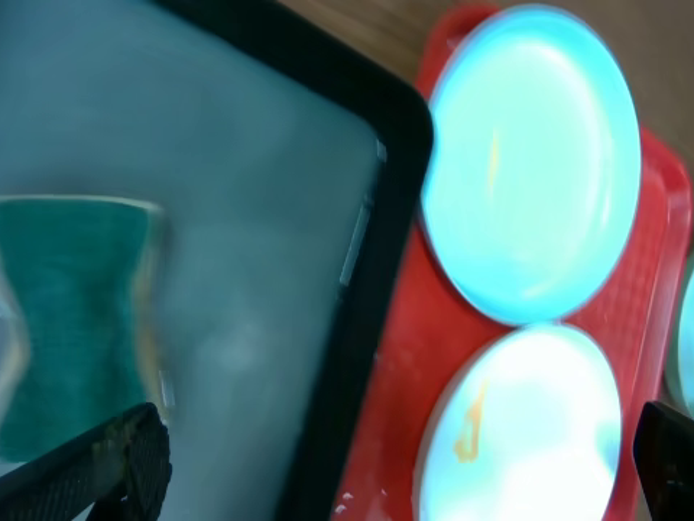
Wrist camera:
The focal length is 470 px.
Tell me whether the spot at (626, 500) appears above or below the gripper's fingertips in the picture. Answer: The spot at (626, 500) appears below the gripper's fingertips in the picture.
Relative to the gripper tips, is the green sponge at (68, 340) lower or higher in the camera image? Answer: The green sponge at (68, 340) is higher in the camera image.
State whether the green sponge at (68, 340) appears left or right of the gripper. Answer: From what I can see, left.
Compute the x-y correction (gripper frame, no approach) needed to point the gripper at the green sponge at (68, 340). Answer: Go 5.0 in to the left and 1.3 in down.
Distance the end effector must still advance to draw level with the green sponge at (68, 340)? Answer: Estimated 3.0 in.
